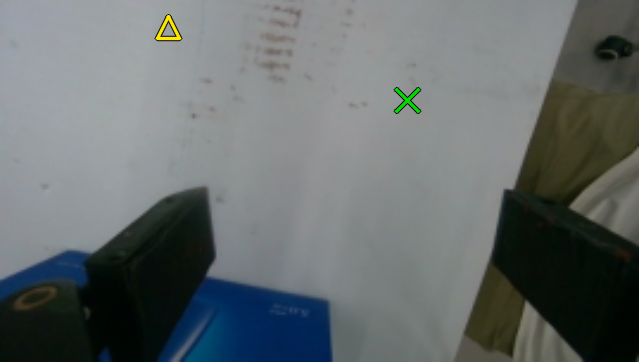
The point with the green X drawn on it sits 11.6 inches from the camera.
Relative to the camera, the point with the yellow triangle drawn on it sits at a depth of 11.1 inches.
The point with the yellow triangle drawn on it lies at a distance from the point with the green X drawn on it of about 8.7 inches.
